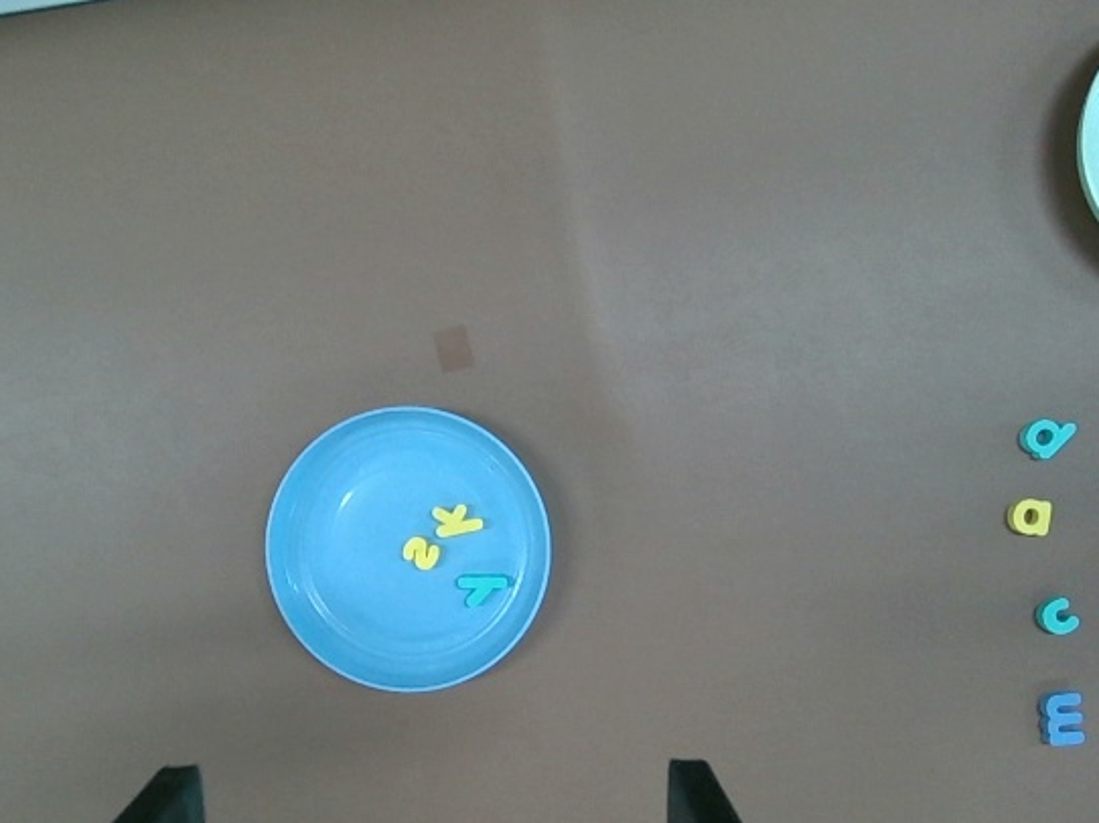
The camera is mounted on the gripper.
[INFO] the blue plate @ column 394, row 625 camera range: 56.3 centimetres
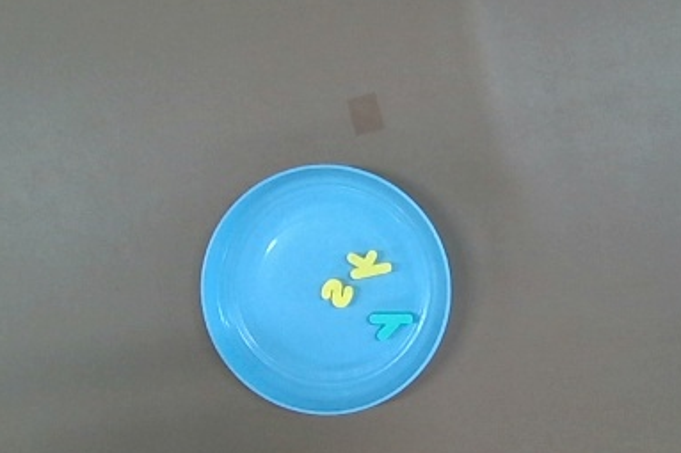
[INFO] the blue plate @ column 317, row 347 camera range: 56.2 centimetres
